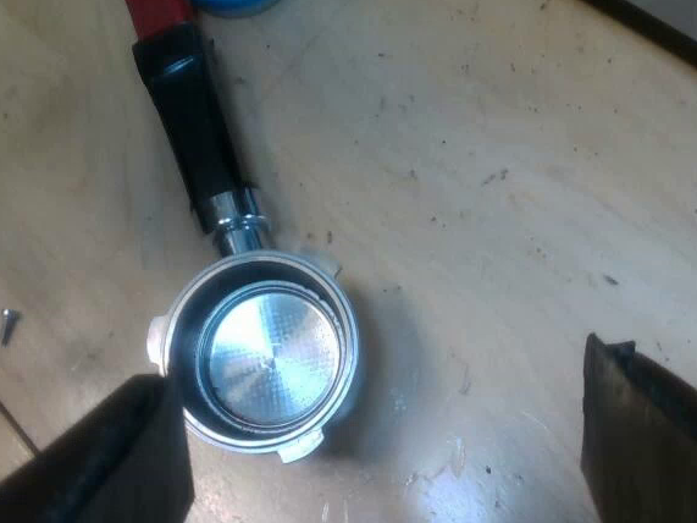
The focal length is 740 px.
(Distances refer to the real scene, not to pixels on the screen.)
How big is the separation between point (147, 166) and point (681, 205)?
0.194 metres

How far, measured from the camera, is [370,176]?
27.0cm

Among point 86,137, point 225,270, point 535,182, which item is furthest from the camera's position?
point 86,137

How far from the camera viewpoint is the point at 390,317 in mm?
251

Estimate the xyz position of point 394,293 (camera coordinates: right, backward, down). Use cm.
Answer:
(1.6, -25.3, 1.1)

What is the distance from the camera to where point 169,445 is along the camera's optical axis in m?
0.102

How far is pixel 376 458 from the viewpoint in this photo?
237mm

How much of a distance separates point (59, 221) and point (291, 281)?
0.370 ft

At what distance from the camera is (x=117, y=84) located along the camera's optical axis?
1.009ft

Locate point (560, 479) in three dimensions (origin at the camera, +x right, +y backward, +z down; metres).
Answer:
(0.064, -0.223, 0.065)

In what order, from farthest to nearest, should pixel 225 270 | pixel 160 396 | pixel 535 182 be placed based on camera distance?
pixel 535 182, pixel 225 270, pixel 160 396

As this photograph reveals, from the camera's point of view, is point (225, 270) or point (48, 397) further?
point (48, 397)

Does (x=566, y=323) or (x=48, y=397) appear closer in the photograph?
(x=566, y=323)

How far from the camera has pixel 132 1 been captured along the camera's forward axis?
28.5 cm

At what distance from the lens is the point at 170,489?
0.103 m

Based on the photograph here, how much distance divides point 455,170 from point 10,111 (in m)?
0.187

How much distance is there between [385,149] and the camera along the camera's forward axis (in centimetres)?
27.2

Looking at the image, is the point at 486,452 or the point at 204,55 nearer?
the point at 486,452

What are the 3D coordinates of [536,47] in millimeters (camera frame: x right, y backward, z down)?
(69, -273, -78)

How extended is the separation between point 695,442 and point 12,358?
0.253 m

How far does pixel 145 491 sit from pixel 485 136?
0.659ft

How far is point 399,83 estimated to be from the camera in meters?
0.280

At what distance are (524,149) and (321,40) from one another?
92 millimetres
